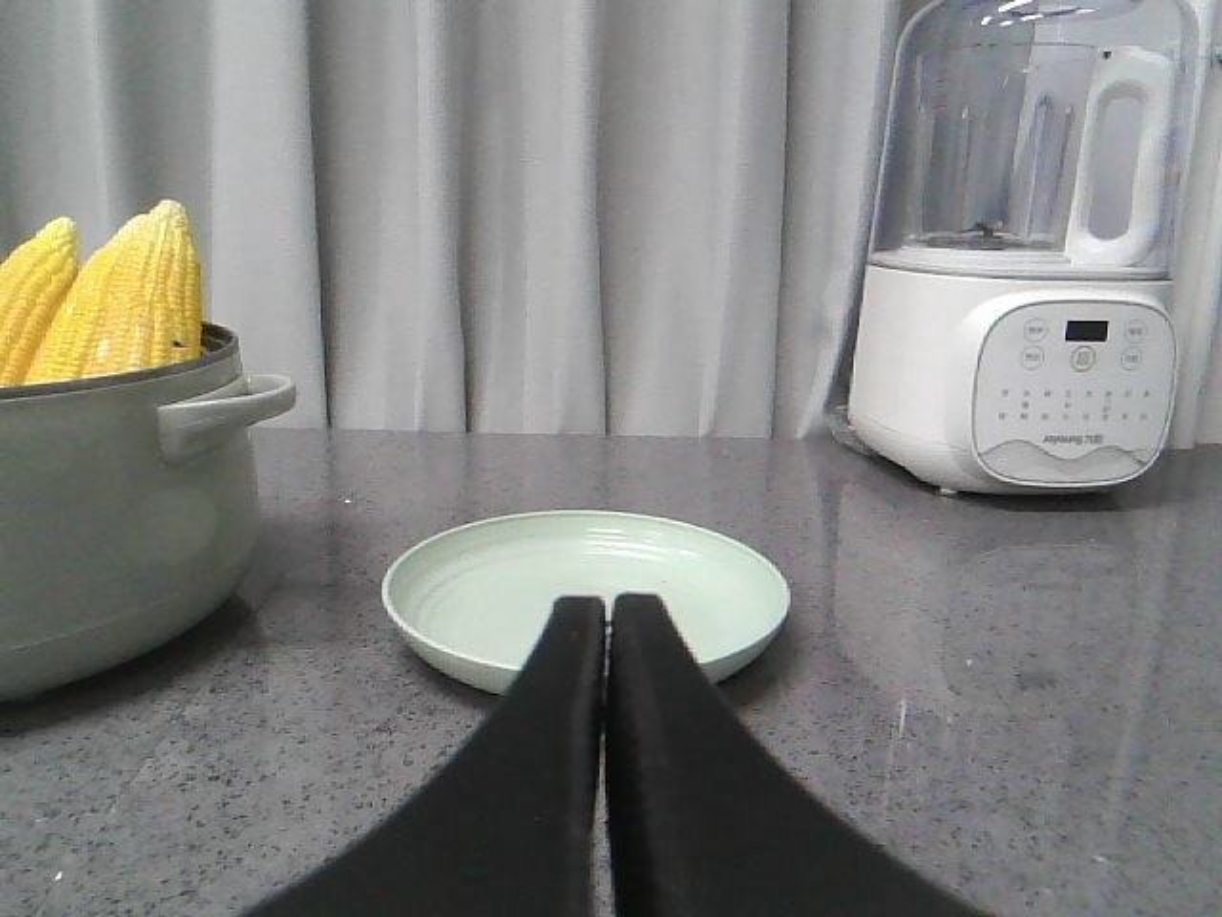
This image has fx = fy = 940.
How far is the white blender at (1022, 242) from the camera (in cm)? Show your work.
Physical size ≈ 22.8 cm
Edge pixels: (873, 234), (1172, 252)
Size in the image = √((1172 − 873)² + (252 − 234)²) = 300 px
Depth = focal length × physical size / size in the image = 940 × 22.8 / 300 = 71.4 cm
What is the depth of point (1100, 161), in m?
0.70
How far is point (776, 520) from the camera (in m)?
0.65
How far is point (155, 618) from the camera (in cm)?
40.6
